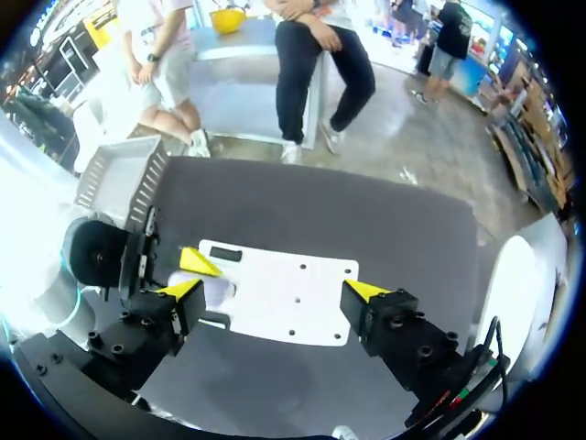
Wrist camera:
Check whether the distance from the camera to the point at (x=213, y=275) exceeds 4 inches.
Yes

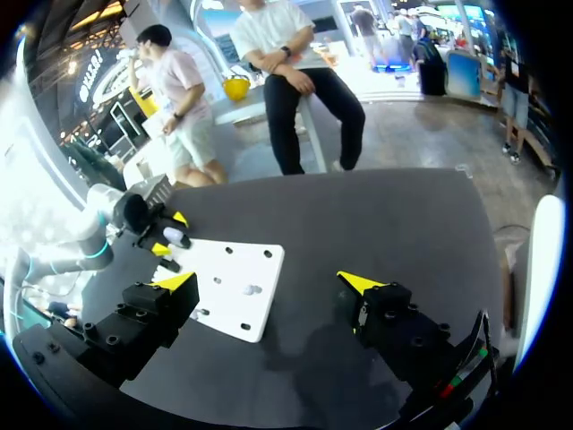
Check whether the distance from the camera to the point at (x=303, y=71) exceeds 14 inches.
Yes

